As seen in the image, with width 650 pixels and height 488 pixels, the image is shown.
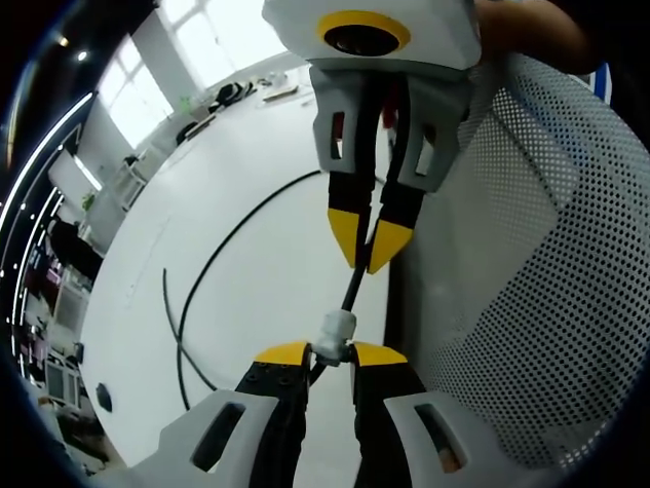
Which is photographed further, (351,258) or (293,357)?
(351,258)

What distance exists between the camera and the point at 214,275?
1.023 ft

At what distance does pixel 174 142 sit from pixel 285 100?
95.6 centimetres

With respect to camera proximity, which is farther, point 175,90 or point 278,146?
point 175,90

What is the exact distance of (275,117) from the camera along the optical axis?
0.625 m

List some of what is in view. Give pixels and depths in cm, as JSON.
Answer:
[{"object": "gland", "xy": [335, 330], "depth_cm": 11.3}]

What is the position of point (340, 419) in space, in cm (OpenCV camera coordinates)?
(1.4, 17.2, 16.1)

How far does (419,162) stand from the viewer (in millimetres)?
92

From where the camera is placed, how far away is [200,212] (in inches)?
17.10

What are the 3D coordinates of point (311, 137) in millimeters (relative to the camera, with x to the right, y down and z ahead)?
(-32, -247, 460)

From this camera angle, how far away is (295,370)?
0.251 ft

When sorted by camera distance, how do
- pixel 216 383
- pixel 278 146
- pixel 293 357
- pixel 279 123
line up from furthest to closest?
pixel 279 123, pixel 278 146, pixel 216 383, pixel 293 357

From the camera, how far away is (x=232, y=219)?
0.375 metres

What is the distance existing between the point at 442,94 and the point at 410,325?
0.202 meters

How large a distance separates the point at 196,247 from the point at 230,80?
8.042 ft

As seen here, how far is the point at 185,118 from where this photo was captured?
3.795 feet

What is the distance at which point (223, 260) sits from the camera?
1.061ft

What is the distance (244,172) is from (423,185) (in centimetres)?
45.7
